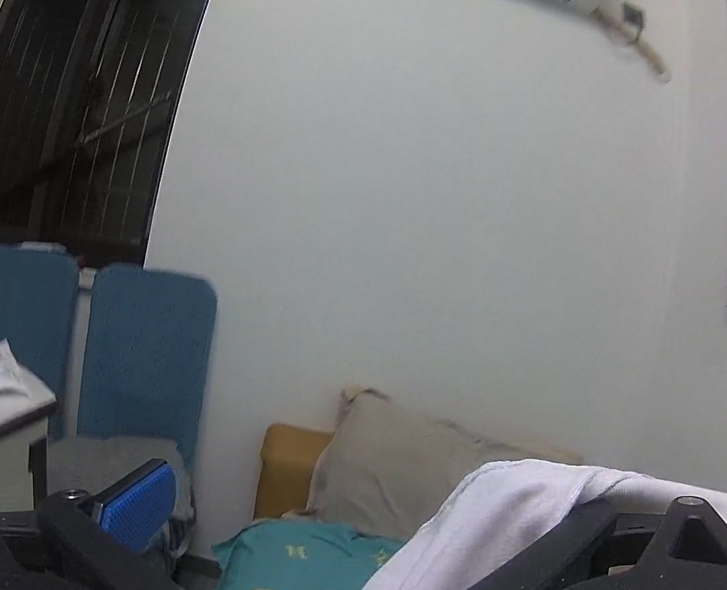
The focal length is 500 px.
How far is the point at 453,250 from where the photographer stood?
51.90 inches

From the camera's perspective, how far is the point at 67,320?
124.9 centimetres

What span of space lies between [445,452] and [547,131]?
0.92m

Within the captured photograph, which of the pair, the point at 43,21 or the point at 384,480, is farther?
the point at 43,21

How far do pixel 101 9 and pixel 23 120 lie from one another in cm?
46.7

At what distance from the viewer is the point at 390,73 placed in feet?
4.23

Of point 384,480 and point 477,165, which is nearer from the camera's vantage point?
point 384,480

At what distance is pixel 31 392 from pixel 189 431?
0.68 meters

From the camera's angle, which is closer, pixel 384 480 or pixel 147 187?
pixel 384 480

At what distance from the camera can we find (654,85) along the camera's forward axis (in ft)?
4.32

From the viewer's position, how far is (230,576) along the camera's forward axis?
34.94 inches

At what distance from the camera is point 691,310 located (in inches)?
48.97

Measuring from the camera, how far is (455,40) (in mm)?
1289

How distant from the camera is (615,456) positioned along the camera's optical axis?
4.418ft

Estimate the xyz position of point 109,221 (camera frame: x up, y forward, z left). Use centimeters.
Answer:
(23.5, 135.9, 75.1)

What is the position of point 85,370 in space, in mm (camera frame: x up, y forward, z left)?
(-197, 1228, 766)

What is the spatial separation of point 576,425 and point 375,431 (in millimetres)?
609

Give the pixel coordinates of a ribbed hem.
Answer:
[510, 523]
